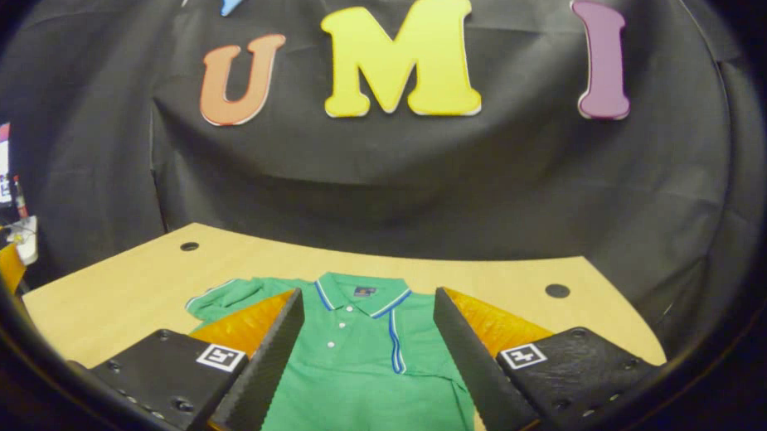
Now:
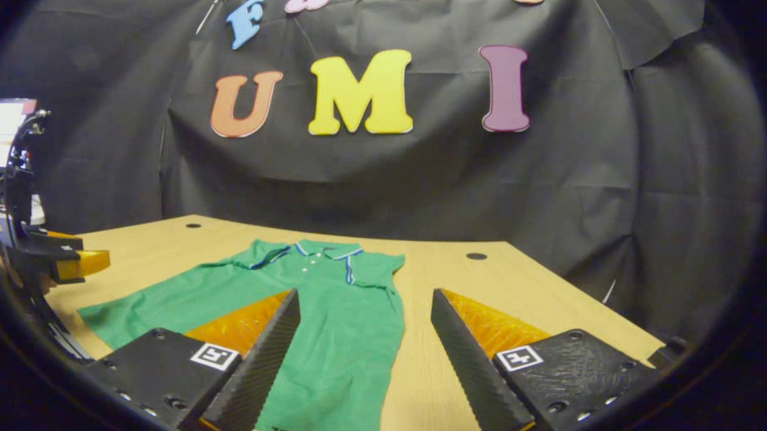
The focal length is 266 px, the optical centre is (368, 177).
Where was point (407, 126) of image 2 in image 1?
[473, 105]
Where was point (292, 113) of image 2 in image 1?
[301, 88]
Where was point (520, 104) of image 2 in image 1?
[621, 83]
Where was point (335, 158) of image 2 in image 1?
[367, 151]
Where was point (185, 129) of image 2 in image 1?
[173, 120]
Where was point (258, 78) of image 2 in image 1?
[253, 45]
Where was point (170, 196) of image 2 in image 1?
[169, 201]
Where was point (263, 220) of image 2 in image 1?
[277, 233]
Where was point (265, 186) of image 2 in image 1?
[275, 189]
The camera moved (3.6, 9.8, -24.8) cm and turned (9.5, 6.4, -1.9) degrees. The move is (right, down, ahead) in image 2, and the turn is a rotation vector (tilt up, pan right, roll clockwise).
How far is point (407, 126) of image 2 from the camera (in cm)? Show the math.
Match in image 1: (473, 105)
Lens distortion: too large to triangulate
Estimated depth ≈ 75.6 cm
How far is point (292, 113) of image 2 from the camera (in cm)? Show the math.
Match in image 1: (301, 88)
Lens distortion: too large to triangulate
Estimated depth ≈ 86.1 cm
